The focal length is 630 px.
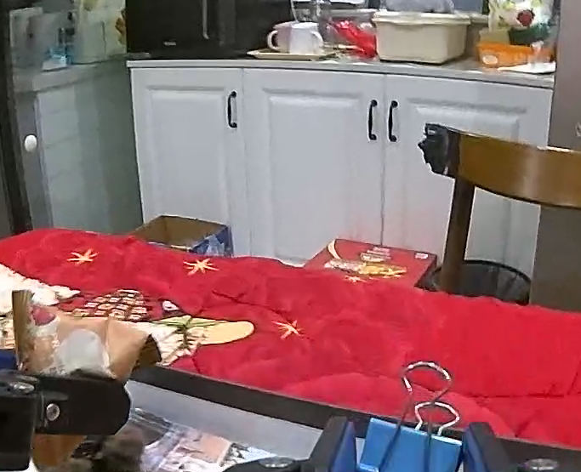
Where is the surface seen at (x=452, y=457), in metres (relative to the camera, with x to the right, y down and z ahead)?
(0.036, 0.051, 0.135)

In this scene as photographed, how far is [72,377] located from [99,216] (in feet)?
7.048

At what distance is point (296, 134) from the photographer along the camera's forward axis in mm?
1833

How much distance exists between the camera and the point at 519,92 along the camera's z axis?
150.6 centimetres

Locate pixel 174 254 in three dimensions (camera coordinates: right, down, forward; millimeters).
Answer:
(-107, 16, 577)

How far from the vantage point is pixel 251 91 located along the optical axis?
1854 millimetres

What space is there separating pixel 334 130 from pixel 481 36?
1.671 ft

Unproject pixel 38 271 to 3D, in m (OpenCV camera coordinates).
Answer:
(-0.235, 0.029, 0.555)

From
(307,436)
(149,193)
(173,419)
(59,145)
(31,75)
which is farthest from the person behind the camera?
(149,193)

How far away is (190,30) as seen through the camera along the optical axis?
1.894m

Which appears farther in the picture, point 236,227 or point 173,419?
point 236,227

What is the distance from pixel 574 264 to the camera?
1.237 meters

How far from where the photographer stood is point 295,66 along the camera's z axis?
176.7 cm

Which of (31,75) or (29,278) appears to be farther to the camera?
(31,75)

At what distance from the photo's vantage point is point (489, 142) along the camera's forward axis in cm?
96.2

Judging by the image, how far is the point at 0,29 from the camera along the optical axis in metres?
1.665

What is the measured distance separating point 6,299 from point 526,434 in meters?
0.424

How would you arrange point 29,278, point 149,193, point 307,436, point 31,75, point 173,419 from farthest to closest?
point 149,193
point 31,75
point 29,278
point 173,419
point 307,436

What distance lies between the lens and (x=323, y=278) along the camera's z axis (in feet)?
1.690

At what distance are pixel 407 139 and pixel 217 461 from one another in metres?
1.470

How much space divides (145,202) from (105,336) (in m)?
2.065

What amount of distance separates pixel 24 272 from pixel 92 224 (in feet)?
5.681

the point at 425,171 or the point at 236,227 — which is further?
the point at 236,227
